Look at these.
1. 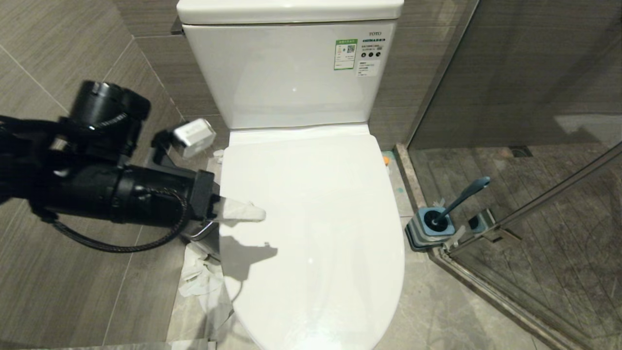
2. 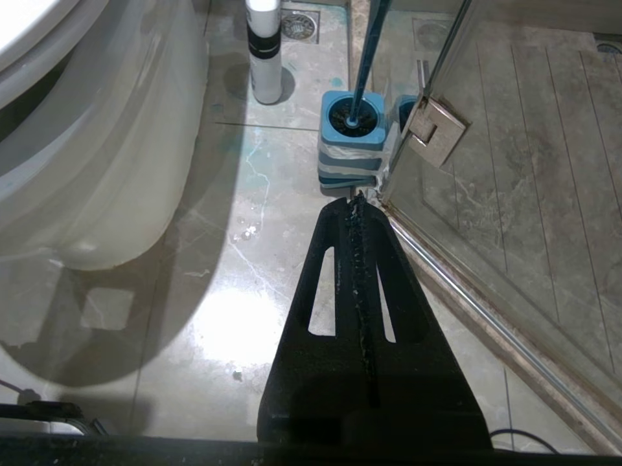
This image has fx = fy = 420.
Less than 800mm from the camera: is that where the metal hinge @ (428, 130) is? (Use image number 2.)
Yes
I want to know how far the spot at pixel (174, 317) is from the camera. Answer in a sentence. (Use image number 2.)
The spot at pixel (174, 317) is at a depth of 698mm.
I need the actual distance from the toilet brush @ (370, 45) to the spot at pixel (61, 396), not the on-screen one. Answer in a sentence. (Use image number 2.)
Measured point to point, the toilet brush @ (370, 45) and the spot at pixel (61, 396) are 669mm apart.
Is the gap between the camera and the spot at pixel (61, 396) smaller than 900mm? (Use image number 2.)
Yes
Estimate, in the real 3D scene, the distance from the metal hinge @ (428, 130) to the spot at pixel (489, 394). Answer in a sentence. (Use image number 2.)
The metal hinge @ (428, 130) and the spot at pixel (489, 394) sit about 448mm from each other.
